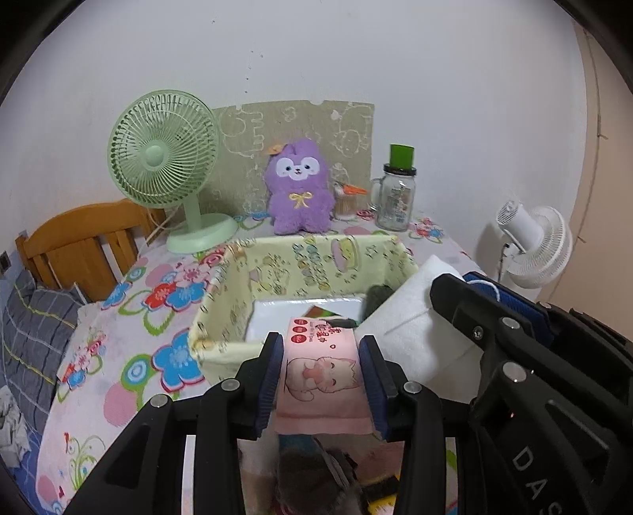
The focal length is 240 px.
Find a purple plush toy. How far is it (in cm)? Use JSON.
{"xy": [302, 201], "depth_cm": 46.6}
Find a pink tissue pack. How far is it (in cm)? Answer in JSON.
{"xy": [321, 397], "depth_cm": 10.3}
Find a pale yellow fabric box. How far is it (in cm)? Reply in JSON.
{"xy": [308, 265], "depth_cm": 28.4}
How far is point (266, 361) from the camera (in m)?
0.094
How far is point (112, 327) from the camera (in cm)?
27.3
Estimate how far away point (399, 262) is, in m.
0.257
